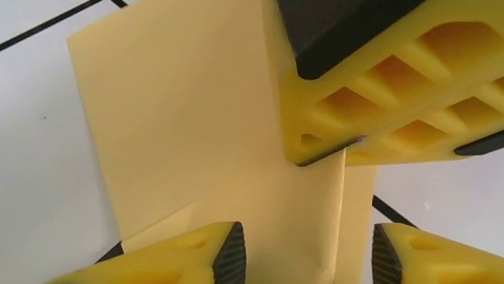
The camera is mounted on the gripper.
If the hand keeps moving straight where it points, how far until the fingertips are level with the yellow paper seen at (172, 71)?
Roughly 3.1 inches.
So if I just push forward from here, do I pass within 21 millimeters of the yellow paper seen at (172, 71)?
No.
